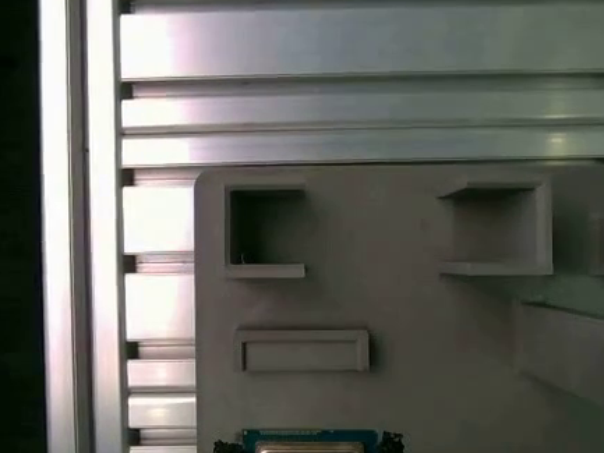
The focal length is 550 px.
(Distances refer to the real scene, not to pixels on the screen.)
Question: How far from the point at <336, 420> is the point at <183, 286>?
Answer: It comes to 92 millimeters.

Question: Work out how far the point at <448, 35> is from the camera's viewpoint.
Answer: 259 millimeters from the camera.

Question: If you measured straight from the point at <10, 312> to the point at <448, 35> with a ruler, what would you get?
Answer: Close to 1072 millimeters.

